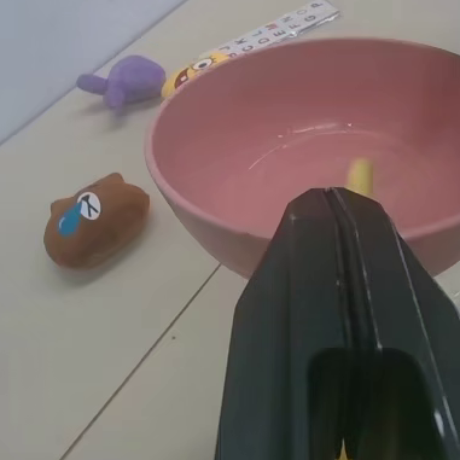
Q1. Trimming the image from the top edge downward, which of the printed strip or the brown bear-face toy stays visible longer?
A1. The brown bear-face toy.

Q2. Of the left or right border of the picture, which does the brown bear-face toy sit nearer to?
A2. Left.

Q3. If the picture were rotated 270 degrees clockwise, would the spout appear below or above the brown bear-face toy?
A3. Above.

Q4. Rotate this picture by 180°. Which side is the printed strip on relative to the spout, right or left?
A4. Right.

